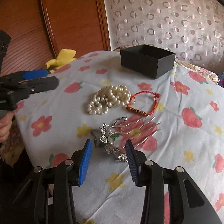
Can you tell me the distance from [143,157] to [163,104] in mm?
136

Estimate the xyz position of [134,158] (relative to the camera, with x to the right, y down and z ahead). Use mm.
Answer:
(19, 39, 83)

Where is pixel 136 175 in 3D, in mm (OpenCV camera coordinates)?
(19, 47, 67)

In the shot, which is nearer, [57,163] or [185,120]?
[57,163]

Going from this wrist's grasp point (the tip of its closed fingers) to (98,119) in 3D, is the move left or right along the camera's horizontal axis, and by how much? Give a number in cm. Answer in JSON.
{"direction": "left", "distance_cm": 2.0}

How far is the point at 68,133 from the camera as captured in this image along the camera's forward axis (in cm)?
16.4

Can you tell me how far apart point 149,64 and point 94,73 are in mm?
158

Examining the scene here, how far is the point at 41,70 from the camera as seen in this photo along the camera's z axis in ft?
0.583

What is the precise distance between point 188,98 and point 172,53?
6.45 inches

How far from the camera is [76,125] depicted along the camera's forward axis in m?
0.173

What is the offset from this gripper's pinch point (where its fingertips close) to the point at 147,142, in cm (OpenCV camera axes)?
(5.4, 0.1, 1.3)

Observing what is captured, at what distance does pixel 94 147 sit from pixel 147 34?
7.096 feet

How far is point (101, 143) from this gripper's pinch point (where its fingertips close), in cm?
2.3

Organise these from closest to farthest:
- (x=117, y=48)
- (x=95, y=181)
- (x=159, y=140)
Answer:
(x=95, y=181), (x=159, y=140), (x=117, y=48)

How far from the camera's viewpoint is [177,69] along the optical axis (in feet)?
0.957

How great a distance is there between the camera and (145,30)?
1.484 metres

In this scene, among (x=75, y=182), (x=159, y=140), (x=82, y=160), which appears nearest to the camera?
(x=75, y=182)

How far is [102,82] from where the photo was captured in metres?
0.258

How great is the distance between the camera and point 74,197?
9.4cm

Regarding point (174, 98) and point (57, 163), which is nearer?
point (57, 163)

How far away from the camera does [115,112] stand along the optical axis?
18.4 centimetres

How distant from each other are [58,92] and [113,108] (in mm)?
160

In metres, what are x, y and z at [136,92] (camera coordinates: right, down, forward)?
(0.052, -0.041, 0.217)

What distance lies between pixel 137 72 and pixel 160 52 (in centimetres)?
12.6

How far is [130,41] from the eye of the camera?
1.800 m

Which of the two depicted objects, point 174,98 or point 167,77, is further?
point 167,77

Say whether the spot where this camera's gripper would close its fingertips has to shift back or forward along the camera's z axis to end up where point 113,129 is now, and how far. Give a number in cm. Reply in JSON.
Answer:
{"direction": "forward", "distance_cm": 3.4}
